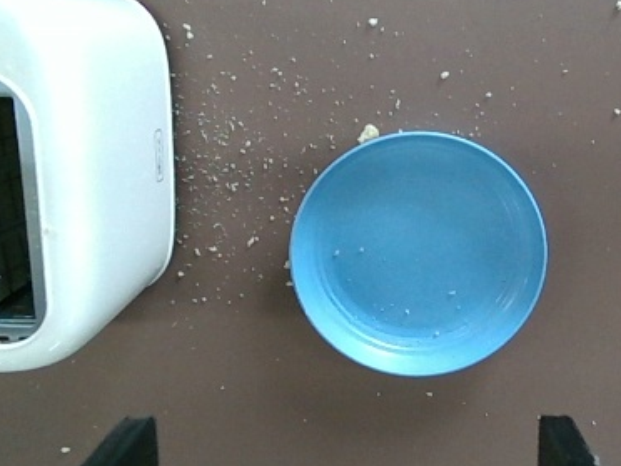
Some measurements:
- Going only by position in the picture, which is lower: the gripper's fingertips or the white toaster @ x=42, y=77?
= the gripper's fingertips
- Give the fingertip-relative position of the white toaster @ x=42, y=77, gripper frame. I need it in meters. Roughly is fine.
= left by 0.17 / up by 0.10 / forward by 0.18
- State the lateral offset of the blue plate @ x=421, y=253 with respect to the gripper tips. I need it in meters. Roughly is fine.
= right by 0.03
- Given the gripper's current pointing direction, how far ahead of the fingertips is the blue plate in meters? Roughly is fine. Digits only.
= 0.35
